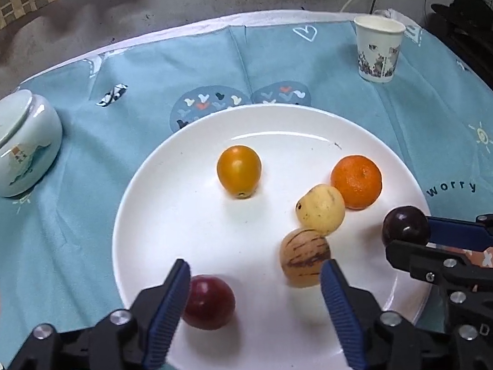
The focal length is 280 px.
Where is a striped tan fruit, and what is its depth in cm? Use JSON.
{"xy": [305, 256], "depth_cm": 17.5}
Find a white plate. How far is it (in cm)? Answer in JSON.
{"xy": [164, 222], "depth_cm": 22.5}
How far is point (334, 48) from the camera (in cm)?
37.6
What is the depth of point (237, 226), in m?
0.23
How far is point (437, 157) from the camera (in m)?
0.26
